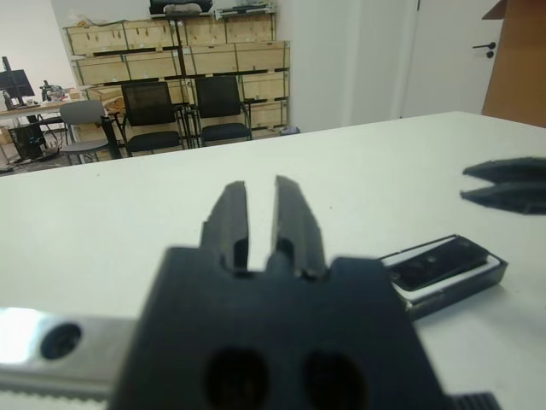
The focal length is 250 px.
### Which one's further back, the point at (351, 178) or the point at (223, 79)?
the point at (223, 79)

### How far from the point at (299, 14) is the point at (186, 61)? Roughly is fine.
~111 cm

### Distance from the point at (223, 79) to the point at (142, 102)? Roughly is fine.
~76 cm

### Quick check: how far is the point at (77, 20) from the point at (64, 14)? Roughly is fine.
~13 cm

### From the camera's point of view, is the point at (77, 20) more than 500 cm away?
no

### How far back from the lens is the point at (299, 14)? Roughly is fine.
~224 cm

